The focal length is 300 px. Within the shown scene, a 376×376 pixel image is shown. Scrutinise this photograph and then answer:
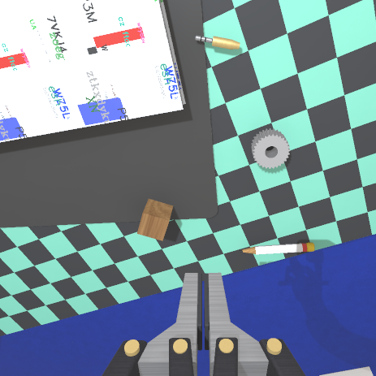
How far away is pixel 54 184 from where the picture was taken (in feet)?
1.055

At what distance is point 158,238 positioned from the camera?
0.309m

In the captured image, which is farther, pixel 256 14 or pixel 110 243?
pixel 110 243

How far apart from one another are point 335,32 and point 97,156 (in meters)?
0.239

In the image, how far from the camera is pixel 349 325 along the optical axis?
5.703 ft

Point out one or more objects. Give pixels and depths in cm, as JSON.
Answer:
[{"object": "pencil", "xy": [280, 248], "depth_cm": 32.8}, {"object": "plug", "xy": [220, 42], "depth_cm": 23.2}, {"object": "gear", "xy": [273, 154], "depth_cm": 27.1}, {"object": "block", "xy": [155, 219], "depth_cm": 29.8}, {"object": "book", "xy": [38, 50], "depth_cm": 23.7}]

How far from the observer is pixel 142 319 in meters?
1.875

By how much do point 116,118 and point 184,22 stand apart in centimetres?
9.6

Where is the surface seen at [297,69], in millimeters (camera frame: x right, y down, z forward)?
(93, -101, 244)

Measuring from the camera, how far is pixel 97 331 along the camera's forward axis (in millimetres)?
1973

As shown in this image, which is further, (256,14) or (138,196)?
(138,196)

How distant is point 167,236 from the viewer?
34.6 cm

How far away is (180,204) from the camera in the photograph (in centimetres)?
31.9

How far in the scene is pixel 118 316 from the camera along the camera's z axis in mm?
1879

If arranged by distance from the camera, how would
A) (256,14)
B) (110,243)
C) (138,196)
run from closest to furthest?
(256,14) → (138,196) → (110,243)

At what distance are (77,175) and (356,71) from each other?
280 mm

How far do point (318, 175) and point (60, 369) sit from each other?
258.5 centimetres

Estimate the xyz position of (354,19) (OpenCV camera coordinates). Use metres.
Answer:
(0.130, -0.133, 0.222)
